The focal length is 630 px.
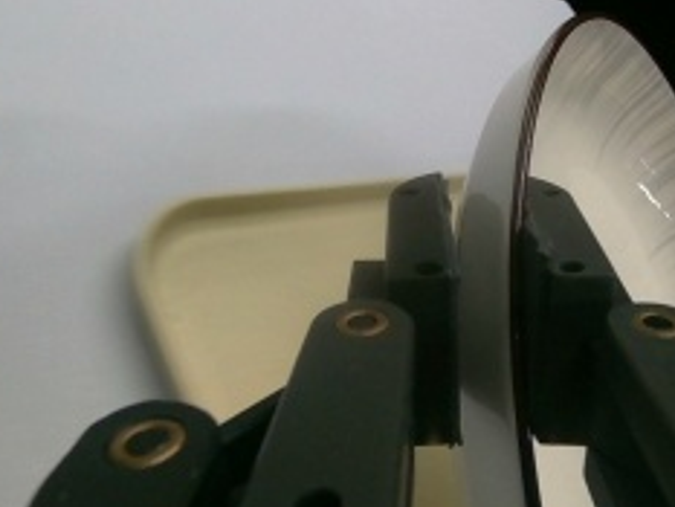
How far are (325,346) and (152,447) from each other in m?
0.021

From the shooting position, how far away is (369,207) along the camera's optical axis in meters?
0.293

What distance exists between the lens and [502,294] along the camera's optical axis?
3.56 inches

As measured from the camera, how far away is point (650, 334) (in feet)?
0.229

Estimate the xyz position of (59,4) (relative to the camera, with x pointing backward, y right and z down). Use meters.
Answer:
(-0.265, -0.108, -0.099)

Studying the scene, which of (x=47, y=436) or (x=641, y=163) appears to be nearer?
(x=47, y=436)

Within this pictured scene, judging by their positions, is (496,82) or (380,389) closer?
(380,389)

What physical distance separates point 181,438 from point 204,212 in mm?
176

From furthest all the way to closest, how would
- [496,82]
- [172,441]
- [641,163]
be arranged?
1. [496,82]
2. [641,163]
3. [172,441]

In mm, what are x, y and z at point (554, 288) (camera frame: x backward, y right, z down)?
(-80, 29, 5)

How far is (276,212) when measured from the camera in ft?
0.847

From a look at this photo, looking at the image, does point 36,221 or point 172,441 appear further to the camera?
point 36,221

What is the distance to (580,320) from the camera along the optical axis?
0.080 m

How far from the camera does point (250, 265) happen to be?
240 millimetres

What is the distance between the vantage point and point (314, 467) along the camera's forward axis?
5.5cm

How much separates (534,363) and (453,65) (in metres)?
0.390

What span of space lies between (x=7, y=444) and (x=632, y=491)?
15.3 centimetres

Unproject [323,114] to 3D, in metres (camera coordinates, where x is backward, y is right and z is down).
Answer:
(-0.320, -0.006, -0.070)

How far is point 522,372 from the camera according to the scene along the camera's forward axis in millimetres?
86

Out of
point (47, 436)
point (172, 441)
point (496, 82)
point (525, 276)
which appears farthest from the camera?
point (496, 82)

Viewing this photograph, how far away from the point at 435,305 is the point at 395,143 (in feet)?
0.873

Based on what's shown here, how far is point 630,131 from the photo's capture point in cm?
19.2

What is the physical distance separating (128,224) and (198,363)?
0.054 metres
